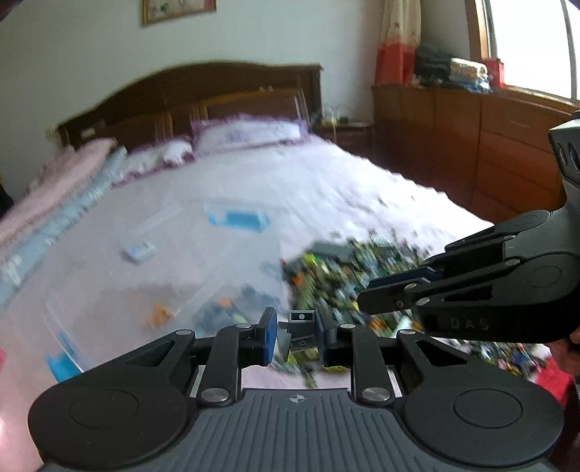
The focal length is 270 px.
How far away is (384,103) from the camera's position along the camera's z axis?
1.859 metres

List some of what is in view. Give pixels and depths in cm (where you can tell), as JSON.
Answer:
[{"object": "clear plastic bin", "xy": [108, 268]}, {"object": "wooden dresser", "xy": [474, 144], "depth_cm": 114.7}, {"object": "dark grey brick", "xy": [302, 325], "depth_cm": 13.4}]

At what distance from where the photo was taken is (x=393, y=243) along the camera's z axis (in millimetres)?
487

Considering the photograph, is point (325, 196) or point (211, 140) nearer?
point (325, 196)

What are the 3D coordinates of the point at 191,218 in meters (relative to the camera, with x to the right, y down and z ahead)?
(-0.144, -0.026, 0.386)

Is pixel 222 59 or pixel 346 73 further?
pixel 346 73

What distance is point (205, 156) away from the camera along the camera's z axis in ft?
4.795

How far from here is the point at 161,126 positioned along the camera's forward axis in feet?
5.394

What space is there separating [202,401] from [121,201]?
1.163m

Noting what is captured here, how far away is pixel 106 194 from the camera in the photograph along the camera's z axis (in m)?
1.184

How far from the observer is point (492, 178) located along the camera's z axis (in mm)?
1074

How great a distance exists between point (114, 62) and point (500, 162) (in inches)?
99.38

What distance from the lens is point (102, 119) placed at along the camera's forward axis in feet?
5.057

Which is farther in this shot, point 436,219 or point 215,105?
point 215,105

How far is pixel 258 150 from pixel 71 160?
1.185 meters

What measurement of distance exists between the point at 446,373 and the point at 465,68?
74.69 inches

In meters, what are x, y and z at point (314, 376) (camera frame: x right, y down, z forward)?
(0.026, 0.152, 0.270)

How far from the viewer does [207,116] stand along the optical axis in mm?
1707
